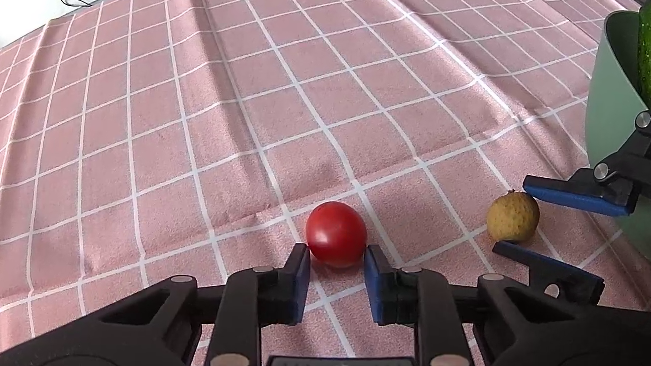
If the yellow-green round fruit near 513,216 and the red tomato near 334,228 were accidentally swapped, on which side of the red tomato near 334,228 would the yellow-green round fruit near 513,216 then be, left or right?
Left
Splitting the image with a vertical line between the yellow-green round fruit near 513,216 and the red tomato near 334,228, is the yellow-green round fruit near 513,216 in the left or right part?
Right
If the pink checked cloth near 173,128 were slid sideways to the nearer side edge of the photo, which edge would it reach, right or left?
Left
